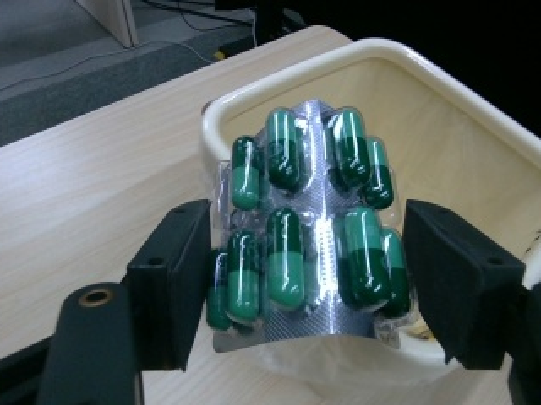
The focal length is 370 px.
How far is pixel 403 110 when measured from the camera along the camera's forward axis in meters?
0.259

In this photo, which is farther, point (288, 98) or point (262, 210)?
point (288, 98)

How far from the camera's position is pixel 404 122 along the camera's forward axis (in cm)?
26.3

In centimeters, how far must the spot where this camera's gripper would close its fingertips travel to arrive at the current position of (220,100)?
10.1

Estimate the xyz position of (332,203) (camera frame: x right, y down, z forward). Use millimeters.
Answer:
(16, 0, 93)

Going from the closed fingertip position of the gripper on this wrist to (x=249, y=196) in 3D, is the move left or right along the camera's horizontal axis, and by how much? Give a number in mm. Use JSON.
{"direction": "left", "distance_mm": 18}

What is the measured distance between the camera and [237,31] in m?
1.832

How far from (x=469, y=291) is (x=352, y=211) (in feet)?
0.099

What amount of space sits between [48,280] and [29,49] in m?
1.721

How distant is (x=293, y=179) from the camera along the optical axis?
0.306 feet

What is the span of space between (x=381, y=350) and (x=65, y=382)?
10.7 centimetres

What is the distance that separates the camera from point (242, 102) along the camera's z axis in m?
0.194

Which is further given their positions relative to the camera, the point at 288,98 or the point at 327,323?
the point at 288,98

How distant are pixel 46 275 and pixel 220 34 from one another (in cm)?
176.0

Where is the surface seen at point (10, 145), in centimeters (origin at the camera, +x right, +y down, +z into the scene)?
(-25.6, -5.6, 36.2)

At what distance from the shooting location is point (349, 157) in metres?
0.095

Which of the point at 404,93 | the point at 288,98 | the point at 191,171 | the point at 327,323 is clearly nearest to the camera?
the point at 327,323

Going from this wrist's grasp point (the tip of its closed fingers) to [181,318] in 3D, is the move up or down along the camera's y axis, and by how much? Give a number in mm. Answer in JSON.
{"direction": "down", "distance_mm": 17}

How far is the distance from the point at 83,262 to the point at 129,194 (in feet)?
0.242

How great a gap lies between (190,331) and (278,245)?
0.027 meters

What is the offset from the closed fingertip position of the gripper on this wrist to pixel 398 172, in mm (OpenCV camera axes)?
(89, -30, 178)

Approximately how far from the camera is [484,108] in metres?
0.216

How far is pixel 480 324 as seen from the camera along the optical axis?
7.0 cm

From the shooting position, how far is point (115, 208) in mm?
327

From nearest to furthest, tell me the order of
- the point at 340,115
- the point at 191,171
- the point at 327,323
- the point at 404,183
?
1. the point at 327,323
2. the point at 340,115
3. the point at 404,183
4. the point at 191,171

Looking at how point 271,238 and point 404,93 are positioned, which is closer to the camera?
point 271,238

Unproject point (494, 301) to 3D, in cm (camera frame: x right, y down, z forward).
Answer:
(4.2, 1.9, 6.8)
